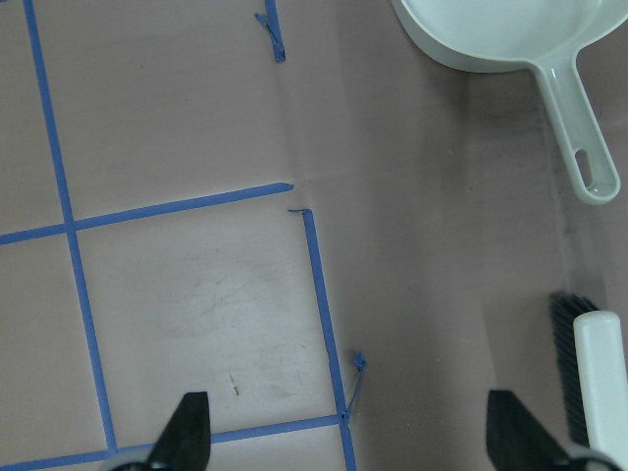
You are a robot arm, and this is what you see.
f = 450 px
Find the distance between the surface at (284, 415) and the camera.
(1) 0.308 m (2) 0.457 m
2
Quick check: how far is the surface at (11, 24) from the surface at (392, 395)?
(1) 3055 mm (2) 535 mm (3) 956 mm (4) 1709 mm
2
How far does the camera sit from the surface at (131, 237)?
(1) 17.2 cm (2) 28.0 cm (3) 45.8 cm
3
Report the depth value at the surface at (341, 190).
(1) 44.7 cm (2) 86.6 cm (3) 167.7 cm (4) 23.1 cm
1
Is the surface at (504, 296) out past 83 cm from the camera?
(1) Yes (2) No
2
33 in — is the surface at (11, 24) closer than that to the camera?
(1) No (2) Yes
2
